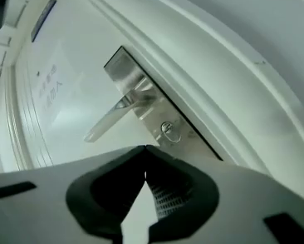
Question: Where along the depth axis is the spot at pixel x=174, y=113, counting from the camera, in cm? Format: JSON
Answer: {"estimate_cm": 21.2}

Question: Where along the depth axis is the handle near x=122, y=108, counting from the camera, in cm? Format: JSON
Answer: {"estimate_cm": 19.6}

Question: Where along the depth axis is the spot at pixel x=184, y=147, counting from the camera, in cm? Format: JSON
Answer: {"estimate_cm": 21.7}

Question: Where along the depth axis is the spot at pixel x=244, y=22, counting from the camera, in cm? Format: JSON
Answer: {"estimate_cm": 12.6}

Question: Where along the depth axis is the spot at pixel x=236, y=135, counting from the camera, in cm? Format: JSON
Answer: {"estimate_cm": 16.2}

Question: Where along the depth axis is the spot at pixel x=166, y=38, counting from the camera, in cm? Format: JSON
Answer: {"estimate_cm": 16.6}

